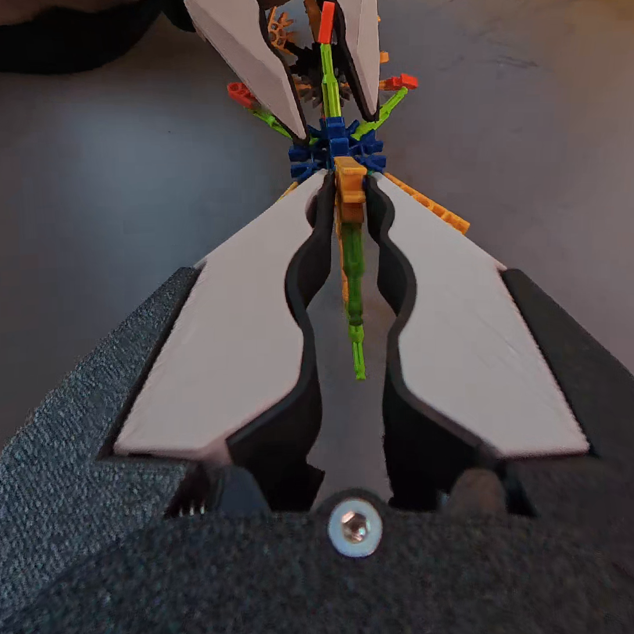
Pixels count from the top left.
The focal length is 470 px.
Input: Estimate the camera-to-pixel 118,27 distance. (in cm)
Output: 28.0 centimetres
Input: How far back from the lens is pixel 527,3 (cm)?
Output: 23.3 centimetres
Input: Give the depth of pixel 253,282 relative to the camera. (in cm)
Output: 9.4 centimetres
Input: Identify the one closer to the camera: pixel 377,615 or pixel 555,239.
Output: pixel 377,615
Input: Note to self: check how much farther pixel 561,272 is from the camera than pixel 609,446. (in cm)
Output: 11.5 centimetres
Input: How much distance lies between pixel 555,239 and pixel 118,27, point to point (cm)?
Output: 29.1 centimetres
